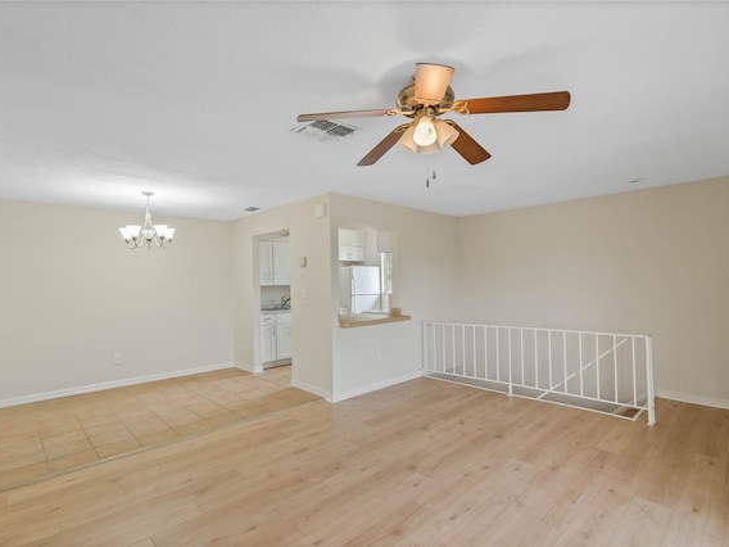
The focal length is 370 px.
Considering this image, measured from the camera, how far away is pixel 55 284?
4.63 metres

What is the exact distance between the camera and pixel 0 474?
2.76 m

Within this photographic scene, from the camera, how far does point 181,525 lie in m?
2.15

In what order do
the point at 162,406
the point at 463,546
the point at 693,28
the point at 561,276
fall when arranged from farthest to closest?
the point at 561,276 → the point at 162,406 → the point at 463,546 → the point at 693,28

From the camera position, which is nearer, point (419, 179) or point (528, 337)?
point (419, 179)

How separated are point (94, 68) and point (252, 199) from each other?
9.26 ft

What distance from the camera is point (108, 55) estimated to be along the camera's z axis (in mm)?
1677

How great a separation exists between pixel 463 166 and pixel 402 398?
2.63 meters

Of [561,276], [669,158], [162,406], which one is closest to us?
[669,158]

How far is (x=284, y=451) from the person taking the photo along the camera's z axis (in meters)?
3.06

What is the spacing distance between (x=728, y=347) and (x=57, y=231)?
25.6 ft

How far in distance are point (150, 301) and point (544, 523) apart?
5.30 metres

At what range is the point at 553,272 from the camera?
5227 millimetres

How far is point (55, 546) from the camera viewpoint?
6.54ft

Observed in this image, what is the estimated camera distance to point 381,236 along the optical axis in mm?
5357

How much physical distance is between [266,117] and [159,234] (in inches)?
108

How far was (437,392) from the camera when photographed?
4565 mm

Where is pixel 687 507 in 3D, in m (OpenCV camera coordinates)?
(1.92, 1.39, 2.24)

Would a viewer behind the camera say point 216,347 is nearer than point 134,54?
No

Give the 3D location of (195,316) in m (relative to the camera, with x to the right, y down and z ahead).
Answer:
(-2.62, 0.67, 5.78)

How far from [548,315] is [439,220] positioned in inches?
82.5

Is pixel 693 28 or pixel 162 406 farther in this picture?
pixel 162 406

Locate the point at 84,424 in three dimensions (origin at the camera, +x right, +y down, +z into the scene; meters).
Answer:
(-2.82, 1.51, 3.73)
